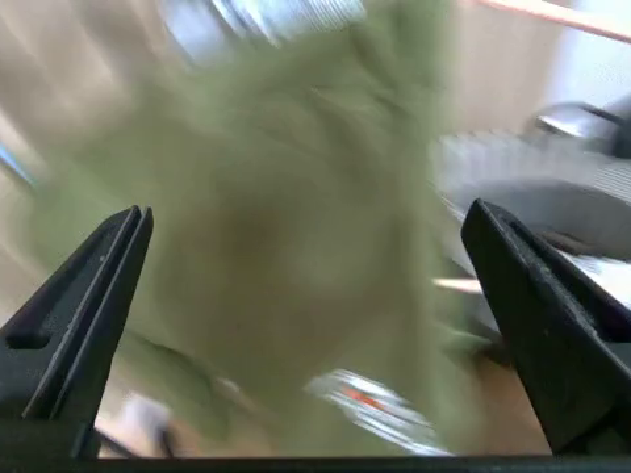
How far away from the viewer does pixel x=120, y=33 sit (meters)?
Estimated at 0.592 m.
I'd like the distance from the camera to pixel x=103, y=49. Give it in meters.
0.592 m.
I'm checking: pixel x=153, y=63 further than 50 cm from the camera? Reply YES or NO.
YES
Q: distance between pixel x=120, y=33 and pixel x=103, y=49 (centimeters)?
The distance is about 3.4 cm.
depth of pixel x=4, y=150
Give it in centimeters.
I'd estimate 58.6 cm.
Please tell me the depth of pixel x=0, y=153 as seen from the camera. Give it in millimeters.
About 585 mm from the camera.
